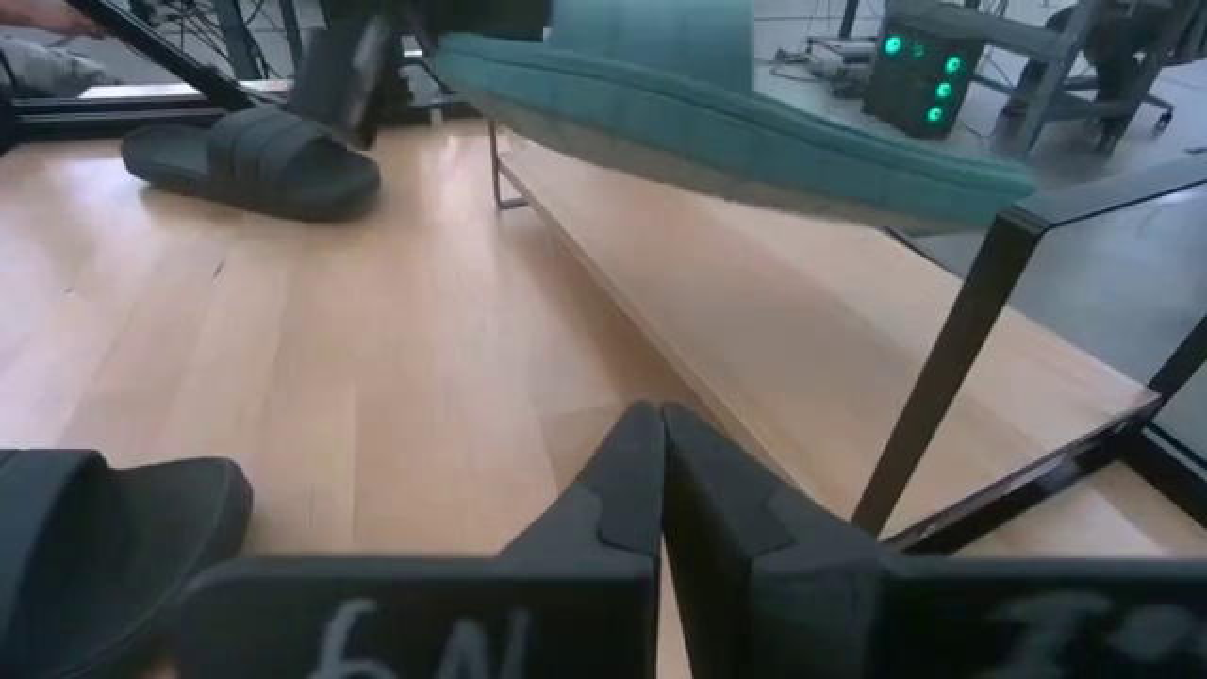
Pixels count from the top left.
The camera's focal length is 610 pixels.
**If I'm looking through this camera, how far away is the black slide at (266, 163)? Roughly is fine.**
The range from the camera to the black slide at (266, 163) is 48 cm.

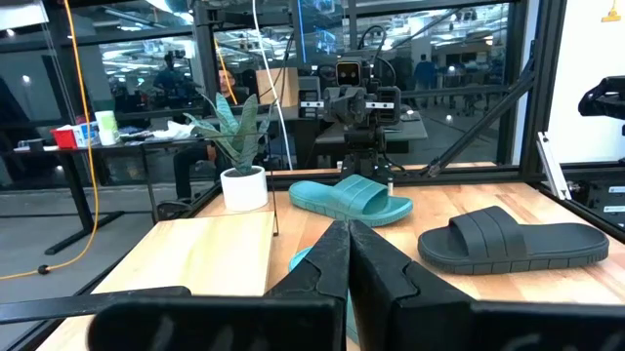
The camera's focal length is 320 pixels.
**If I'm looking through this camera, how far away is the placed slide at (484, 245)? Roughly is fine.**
The range from the camera to the placed slide at (484, 245) is 40 cm.

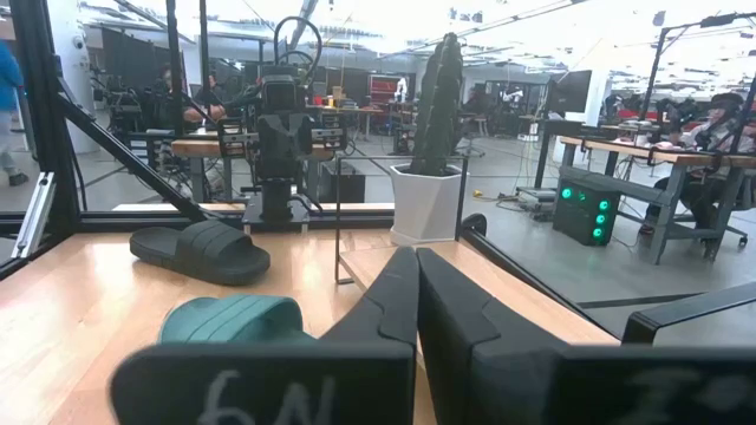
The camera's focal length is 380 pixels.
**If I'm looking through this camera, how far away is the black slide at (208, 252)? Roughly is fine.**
The range from the camera to the black slide at (208, 252) is 53 cm.

